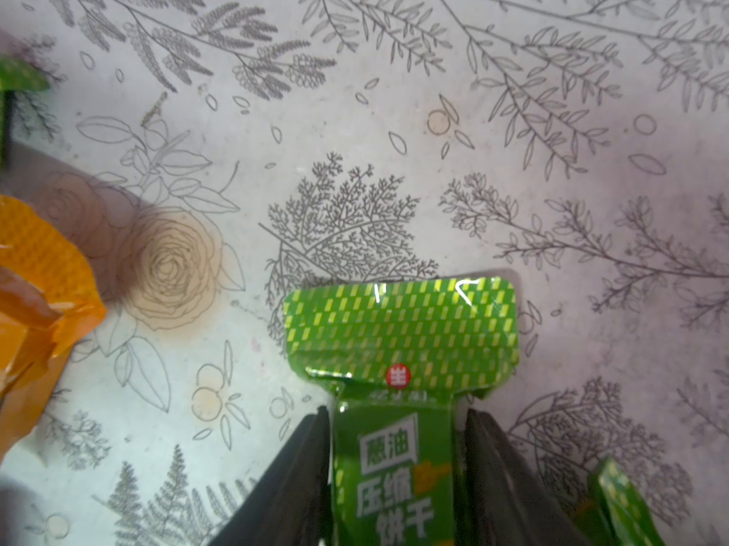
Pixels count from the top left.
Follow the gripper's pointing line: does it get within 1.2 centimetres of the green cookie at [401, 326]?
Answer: No
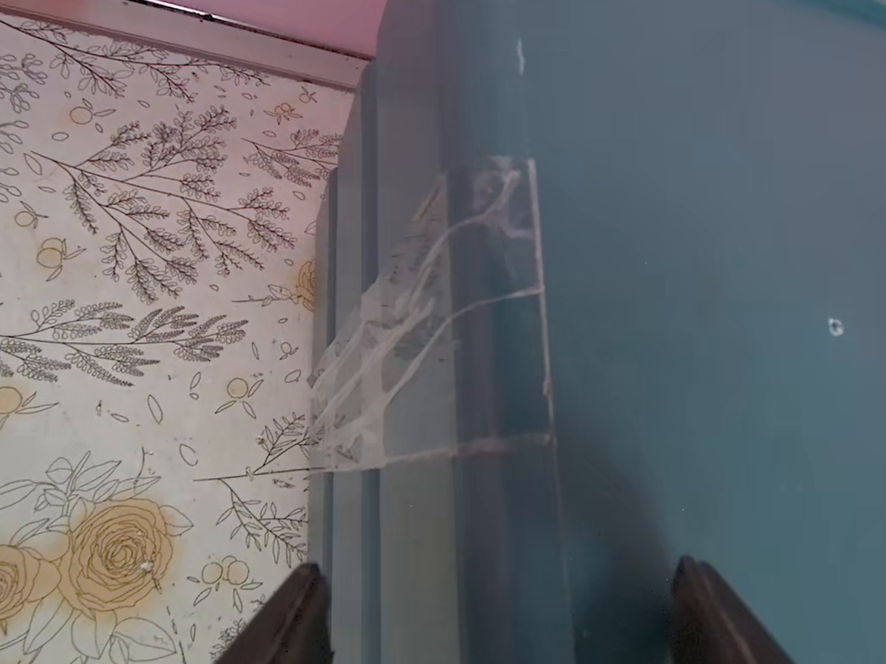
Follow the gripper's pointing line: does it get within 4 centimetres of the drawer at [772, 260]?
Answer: No
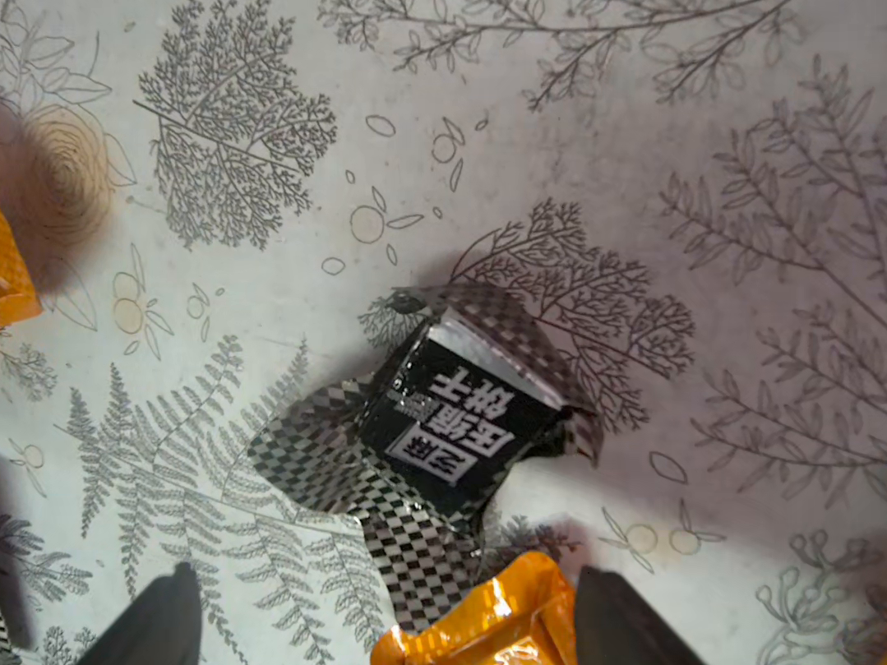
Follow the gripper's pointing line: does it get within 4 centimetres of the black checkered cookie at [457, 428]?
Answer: Yes
